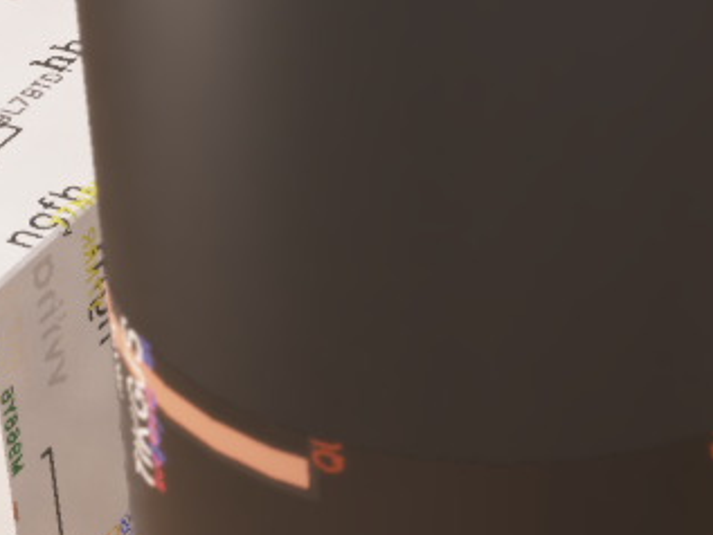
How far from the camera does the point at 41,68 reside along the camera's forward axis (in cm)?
45.5

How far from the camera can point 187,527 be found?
269 mm

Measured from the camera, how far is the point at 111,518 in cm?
45.0

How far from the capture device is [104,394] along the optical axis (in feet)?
1.435

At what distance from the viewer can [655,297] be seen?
0.234 m

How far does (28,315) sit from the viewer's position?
1.342 ft

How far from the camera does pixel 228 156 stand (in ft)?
0.768
